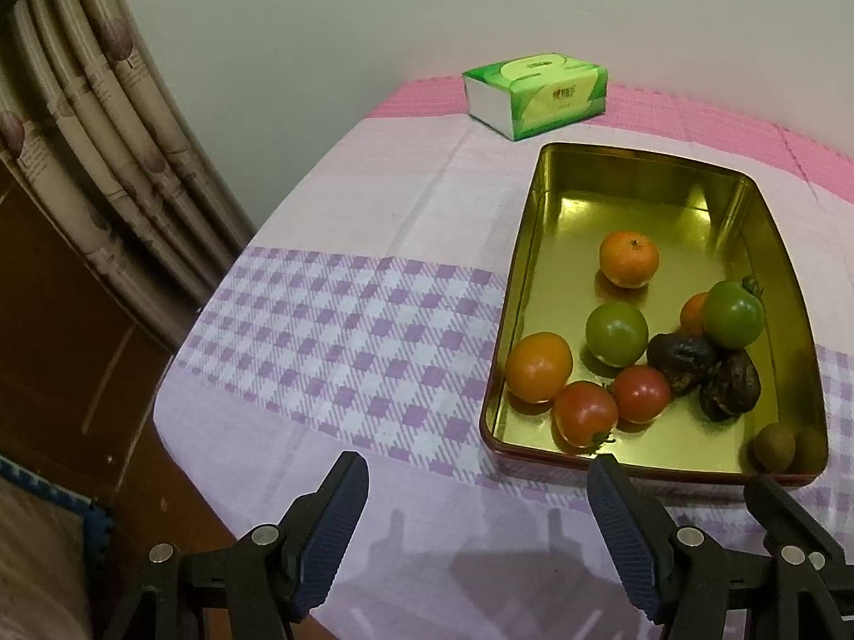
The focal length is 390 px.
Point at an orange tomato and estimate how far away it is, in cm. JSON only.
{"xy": [538, 367], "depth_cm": 18.9}
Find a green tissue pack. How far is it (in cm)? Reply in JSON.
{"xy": [537, 95], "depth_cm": 31.4}
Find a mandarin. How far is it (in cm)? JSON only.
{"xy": [629, 258], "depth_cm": 21.8}
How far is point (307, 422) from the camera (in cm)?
22.4
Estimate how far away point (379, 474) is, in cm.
20.2
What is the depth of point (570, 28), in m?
0.365
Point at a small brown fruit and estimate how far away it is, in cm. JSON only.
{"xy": [774, 446], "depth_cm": 15.5}
